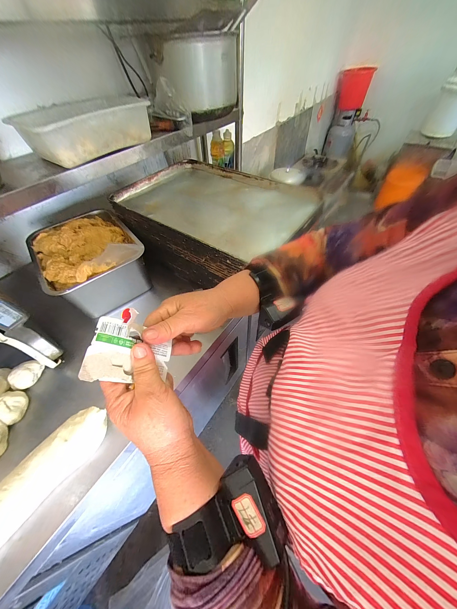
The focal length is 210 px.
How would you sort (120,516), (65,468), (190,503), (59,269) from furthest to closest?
(120,516), (59,269), (65,468), (190,503)

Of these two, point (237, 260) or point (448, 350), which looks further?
point (237, 260)

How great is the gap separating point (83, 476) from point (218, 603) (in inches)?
15.79

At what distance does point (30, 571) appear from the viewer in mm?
359

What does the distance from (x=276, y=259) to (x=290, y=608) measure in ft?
1.101

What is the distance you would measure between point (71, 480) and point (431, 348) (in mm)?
594

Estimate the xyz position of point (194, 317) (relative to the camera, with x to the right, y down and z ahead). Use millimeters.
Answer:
(-40, 15, 241)

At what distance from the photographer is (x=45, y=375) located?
0.522 m

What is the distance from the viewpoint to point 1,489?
35.1cm

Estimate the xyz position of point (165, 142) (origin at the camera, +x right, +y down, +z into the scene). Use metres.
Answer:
(-0.224, -0.578, 0.732)

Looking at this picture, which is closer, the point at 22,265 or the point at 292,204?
the point at 292,204

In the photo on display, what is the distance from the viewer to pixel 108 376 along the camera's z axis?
0.632 feet

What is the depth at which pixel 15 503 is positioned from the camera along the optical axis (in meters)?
0.349

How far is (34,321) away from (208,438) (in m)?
0.924

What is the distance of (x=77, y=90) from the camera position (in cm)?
68.9

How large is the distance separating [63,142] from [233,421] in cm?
132.6

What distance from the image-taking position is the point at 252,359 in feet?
1.472

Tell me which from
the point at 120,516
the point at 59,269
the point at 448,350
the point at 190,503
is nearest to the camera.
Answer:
the point at 448,350

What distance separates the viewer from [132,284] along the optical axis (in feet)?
2.077

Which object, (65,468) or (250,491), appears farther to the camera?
(65,468)

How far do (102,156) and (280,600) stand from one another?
88.3cm

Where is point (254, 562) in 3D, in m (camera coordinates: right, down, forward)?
(0.021, 0.206, 0.164)

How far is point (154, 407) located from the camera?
18.5 centimetres
